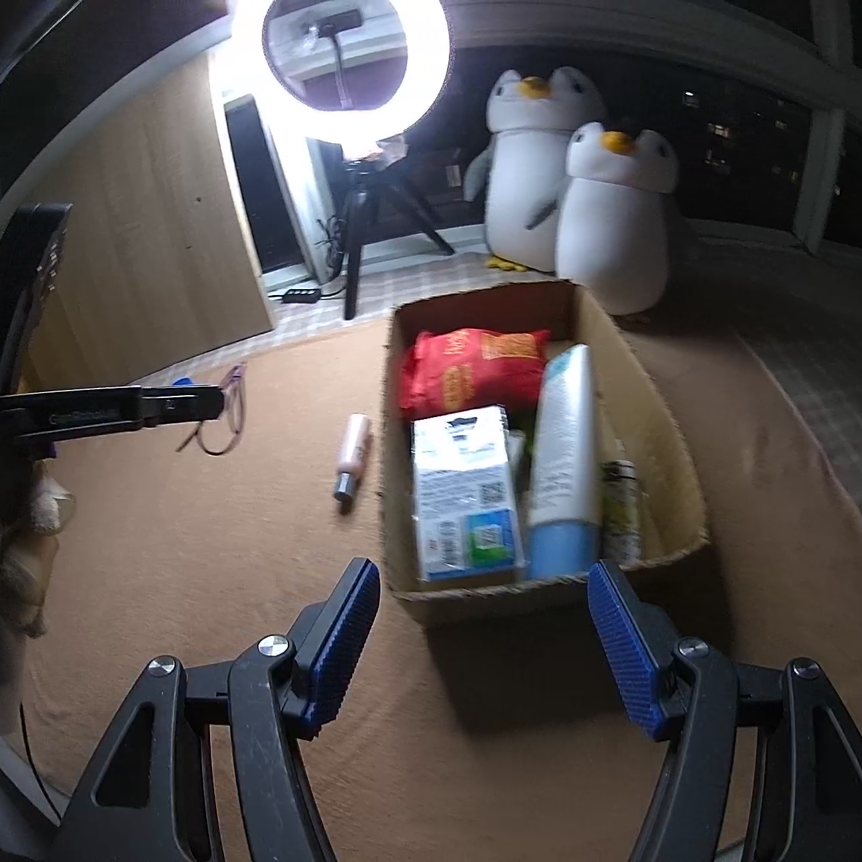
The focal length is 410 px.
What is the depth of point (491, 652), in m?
0.220
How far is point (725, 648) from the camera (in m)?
0.200
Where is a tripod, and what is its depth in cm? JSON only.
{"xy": [371, 181], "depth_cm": 39.2}
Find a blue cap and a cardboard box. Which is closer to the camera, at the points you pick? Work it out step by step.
Blue cap: pixel (563, 546), depth ~ 20.0 cm
Cardboard box: pixel (636, 423), depth ~ 27.4 cm
Comparison: 20.0 < 27.4
Closer to the camera: blue cap
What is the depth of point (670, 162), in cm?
26.7
